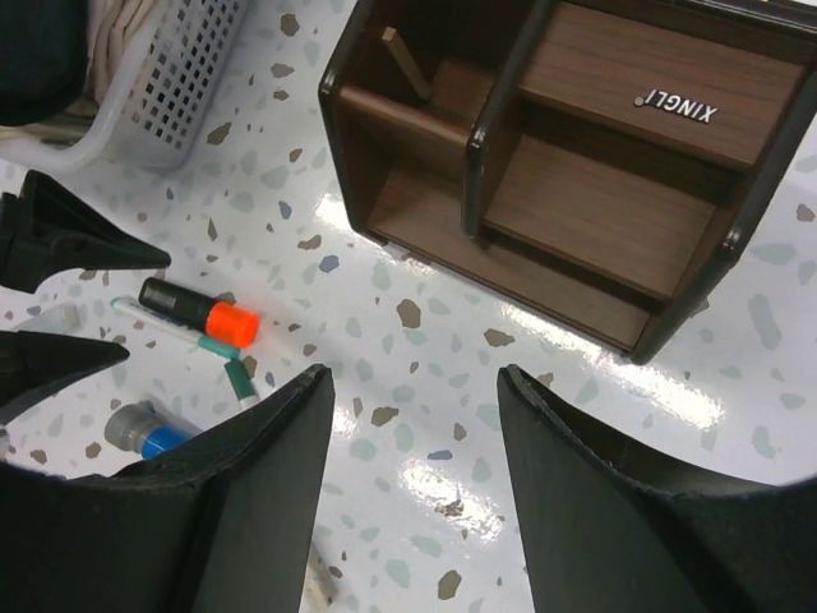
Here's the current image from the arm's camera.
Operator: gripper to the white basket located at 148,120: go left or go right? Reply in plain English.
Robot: Relative to the gripper, the white basket located at 148,120 is on the left.
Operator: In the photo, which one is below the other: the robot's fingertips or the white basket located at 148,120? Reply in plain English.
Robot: The robot's fingertips appear below the white basket located at 148,120 in the photo.
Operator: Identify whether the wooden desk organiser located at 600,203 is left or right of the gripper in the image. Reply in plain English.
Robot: With respect to the fingers, the wooden desk organiser located at 600,203 is located on the right.
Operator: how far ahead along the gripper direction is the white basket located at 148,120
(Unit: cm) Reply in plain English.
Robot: Along the gripper's pointing direction, the white basket located at 148,120 lies ahead of the fingertips by 23.5 centimetres.
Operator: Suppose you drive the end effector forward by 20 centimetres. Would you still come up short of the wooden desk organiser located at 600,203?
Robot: No
